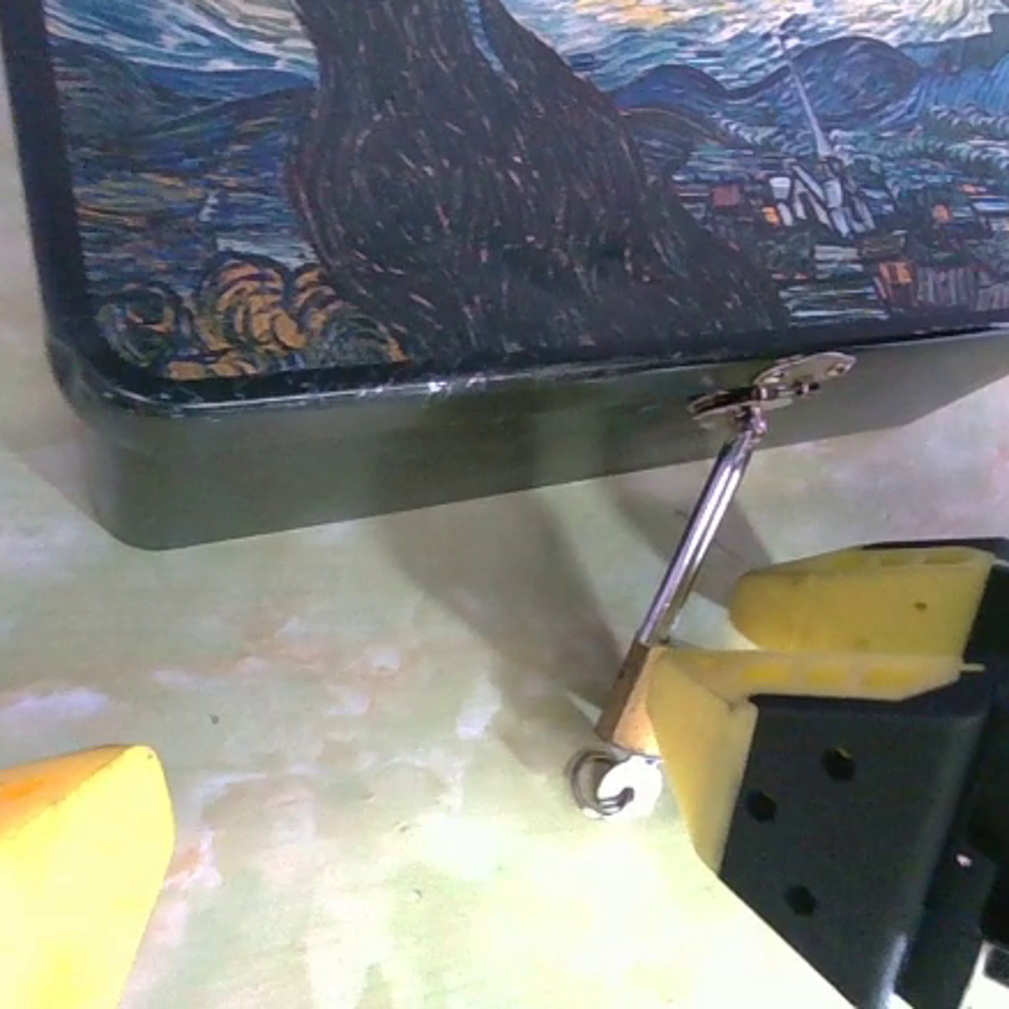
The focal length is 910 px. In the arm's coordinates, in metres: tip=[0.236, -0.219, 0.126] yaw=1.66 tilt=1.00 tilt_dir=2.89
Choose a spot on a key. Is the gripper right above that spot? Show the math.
Key: pixel (607, 784)
Going straight down, the gripper lands at: (366, 784)
Offset right in the image: about 0.054 m
Offset up in the image: about 0.001 m
Image right, in the arm's axes = (cos(yaw), sin(yaw)) = (cos(1.66), sin(1.66)) = (-0.089, 0.996)
Image up, in the arm's axes = (-sin(yaw), cos(yaw)) = (-0.996, -0.089)
Move = offset right * image right + offset up * image up = 0.054 * (-0.089, 0.996) + 0.001 * (-0.996, -0.089) = (-0.006, 0.054) m
Target = tip + move = (0.236, -0.219) + (-0.006, 0.054) = (0.230, -0.165) m
Length of the move = sqrt((-0.006)^2 + 0.054^2) = 0.054 m
Lined up (within 0.02 m)? 0.054 >= 0.02, so no
